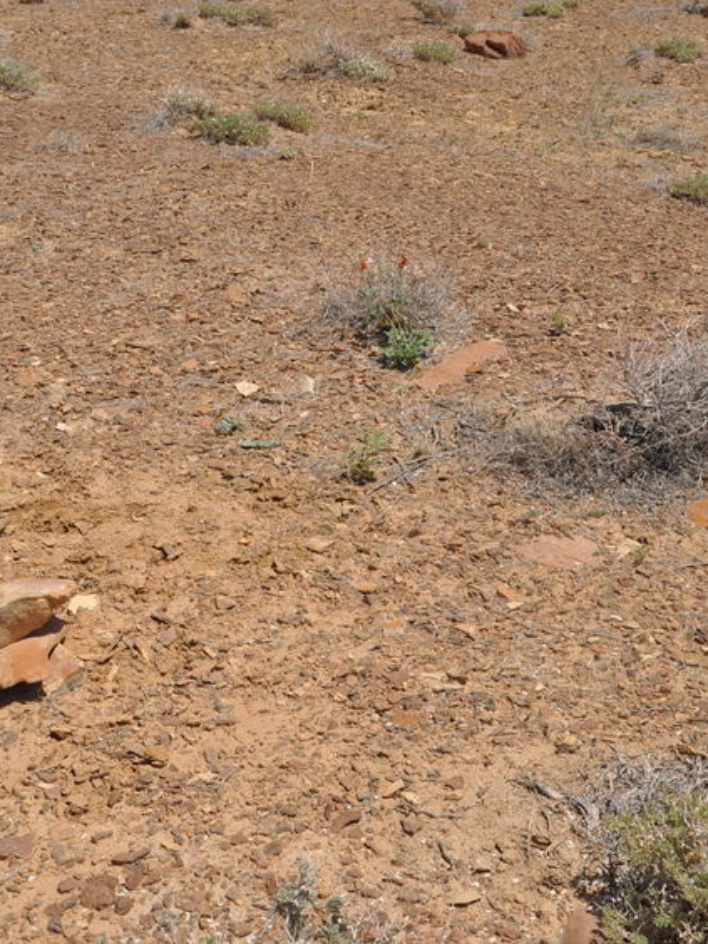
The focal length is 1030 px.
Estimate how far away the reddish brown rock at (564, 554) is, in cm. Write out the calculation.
Edge pixels: (521, 551), (598, 554)
Actual size ~ 30.1 cm
Size in pixels = sqrt((598 - 521)**2 + (554 - 551)**2) = 77 px
Distance = focal length * actual size / size in pixels = 1030 * 30.1 / 77 = 402.6 cm
